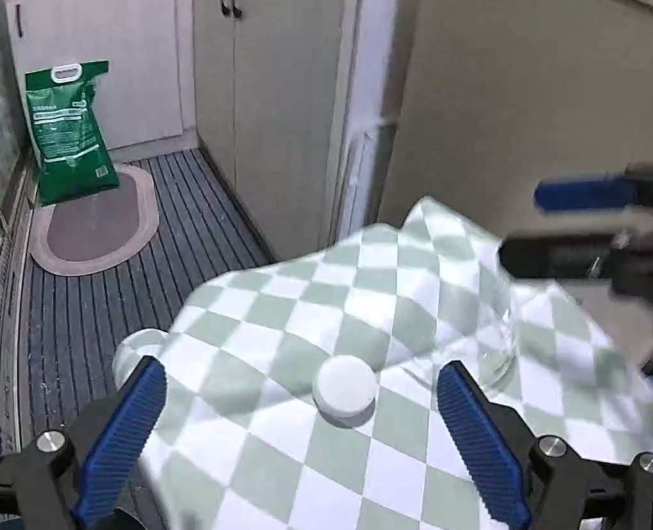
Question: Who's farther from the camera here, pixel x=50, y=449 or pixel x=188, y=75?
Answer: pixel x=188, y=75

Question: Find the real distance, not the image one, between pixel x=510, y=313 and pixel x=313, y=333. Round it.
Answer: 0.14 metres

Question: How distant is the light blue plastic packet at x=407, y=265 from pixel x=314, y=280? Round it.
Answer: can't see any light blue plastic packet

